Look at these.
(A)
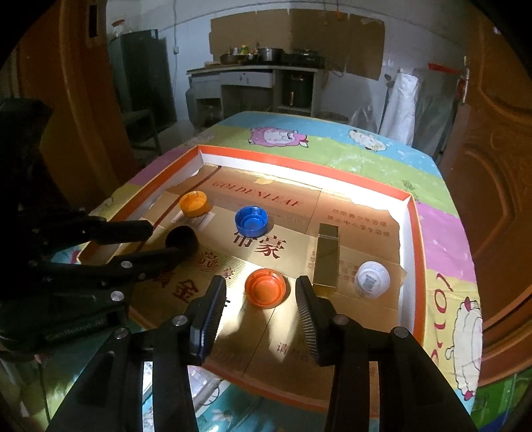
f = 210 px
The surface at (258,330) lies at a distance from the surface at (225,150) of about 22.8 cm.
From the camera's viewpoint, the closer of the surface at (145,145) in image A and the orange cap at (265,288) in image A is the orange cap at (265,288) in image A.
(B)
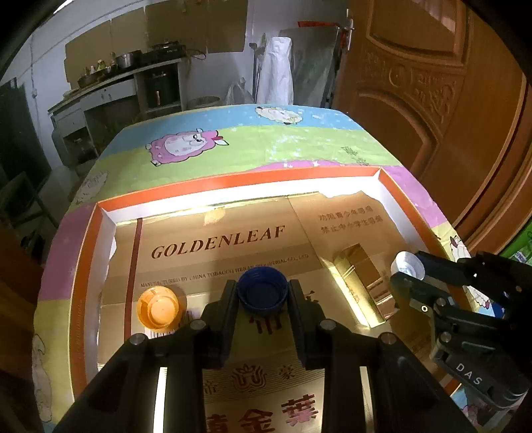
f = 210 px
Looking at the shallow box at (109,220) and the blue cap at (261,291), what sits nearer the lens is the blue cap.
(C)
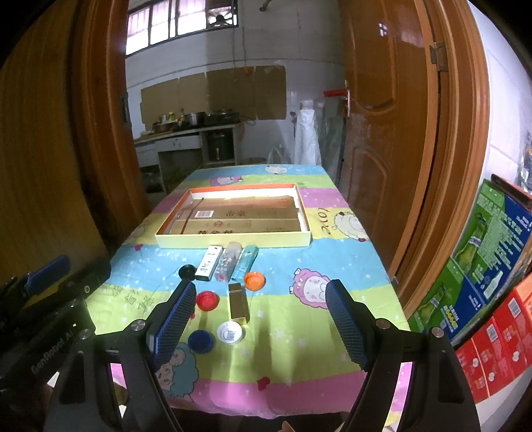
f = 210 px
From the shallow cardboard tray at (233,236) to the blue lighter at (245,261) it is 5.5 cm.
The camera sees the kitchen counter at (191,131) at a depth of 169.1 cm.
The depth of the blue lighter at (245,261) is 32.9 cm.
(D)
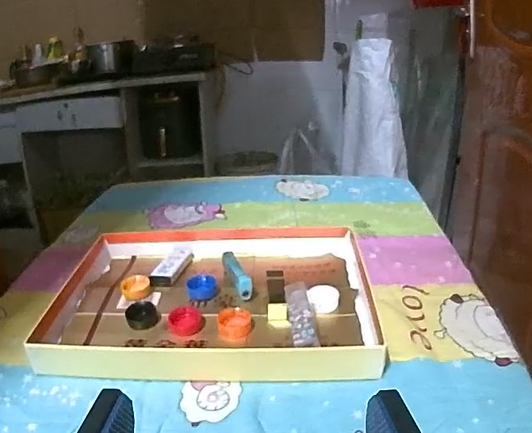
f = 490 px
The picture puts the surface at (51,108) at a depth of 187.5 cm.
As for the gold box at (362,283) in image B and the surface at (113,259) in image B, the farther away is the surface at (113,259) in image B.
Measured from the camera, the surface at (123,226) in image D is 68.1 cm away.
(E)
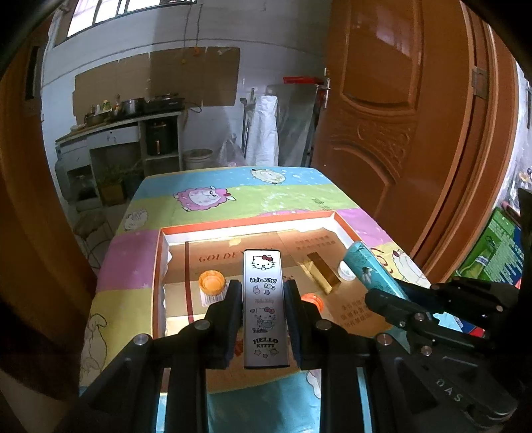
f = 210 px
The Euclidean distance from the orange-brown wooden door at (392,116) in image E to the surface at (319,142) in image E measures 56.5 cm.
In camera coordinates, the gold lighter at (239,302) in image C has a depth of 25.5 cm.
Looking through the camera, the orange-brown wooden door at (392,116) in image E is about 53.1 cm away.
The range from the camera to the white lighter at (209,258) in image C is 34.1 cm.
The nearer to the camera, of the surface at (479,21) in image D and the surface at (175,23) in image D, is the surface at (479,21) in image D.
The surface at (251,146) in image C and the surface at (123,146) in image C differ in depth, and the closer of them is the surface at (123,146) in image C.
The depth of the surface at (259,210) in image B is 18.4 cm.
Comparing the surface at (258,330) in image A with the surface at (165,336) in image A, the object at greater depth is the surface at (258,330) in image A.
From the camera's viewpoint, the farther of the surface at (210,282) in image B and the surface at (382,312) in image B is the surface at (210,282) in image B.
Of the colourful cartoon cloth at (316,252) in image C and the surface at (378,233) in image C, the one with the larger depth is the surface at (378,233) in image C.
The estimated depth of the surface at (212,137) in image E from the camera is 187.2 cm.
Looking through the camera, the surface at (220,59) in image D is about 229.8 cm away.
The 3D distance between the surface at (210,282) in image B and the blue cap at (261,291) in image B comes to 3.7 cm.
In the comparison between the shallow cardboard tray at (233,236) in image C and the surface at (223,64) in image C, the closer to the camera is the shallow cardboard tray at (233,236) in image C.
